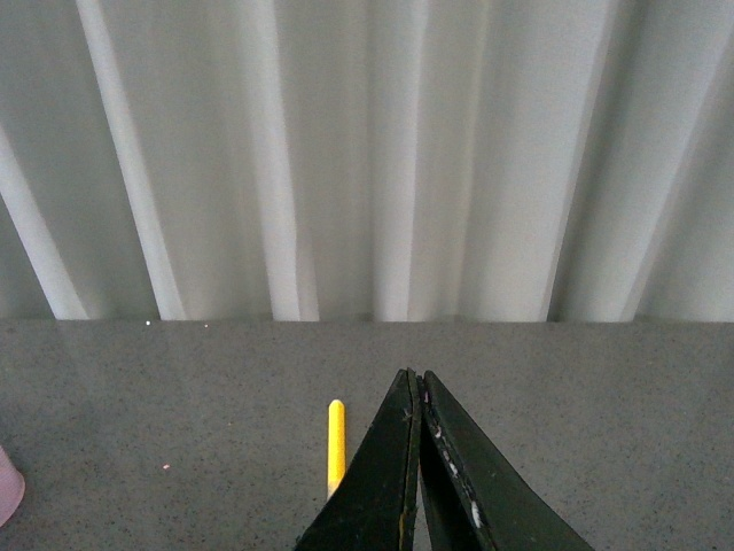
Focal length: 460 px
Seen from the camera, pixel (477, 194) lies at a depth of 57.5 cm.
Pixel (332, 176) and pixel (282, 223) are 8.4 cm apart.
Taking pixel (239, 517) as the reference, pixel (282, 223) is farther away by 17.7 cm.
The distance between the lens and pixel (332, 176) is 56.0 cm.
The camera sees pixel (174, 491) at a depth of 39.5 cm.
